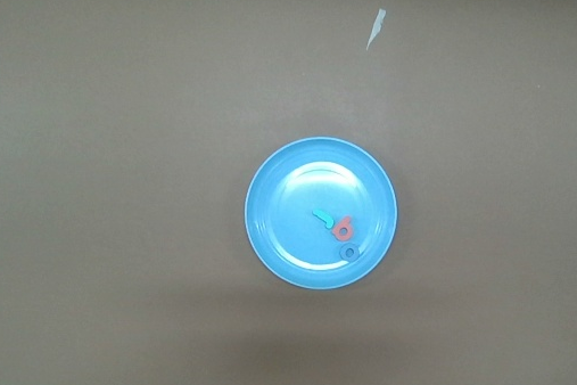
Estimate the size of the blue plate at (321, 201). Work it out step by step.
Physical size ≈ 19.7 cm
Edge pixels: (320, 137), (320, 288)
Size in the image = 288 − 137 = 151 px
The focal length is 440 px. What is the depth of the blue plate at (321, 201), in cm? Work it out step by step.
Depth = focal length × physical size ÷ size in the image = 440 × 19.7 ÷ 151 = 57.4 cm
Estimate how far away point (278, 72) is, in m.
0.575
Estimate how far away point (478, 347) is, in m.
0.615
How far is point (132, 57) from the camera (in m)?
0.571
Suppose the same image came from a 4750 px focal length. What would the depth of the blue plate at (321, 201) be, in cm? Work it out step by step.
Depth = focal length × physical size ÷ size in the image = 4750 × 19.7 ÷ 151 = 619.7 cm
